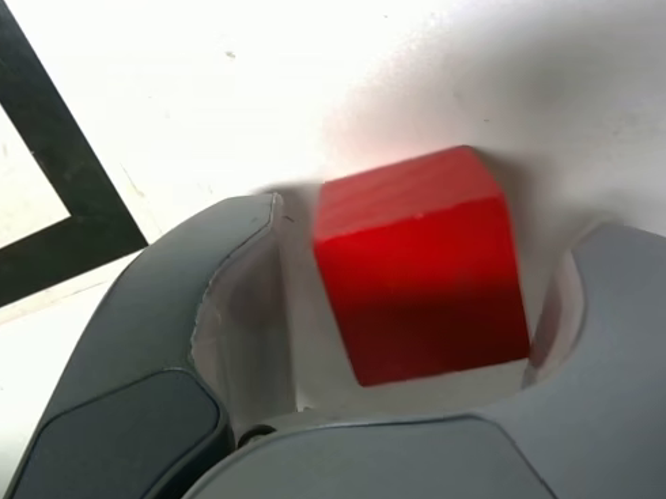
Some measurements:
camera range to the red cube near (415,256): 4.3 inches.
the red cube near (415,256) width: 1.5 inches.
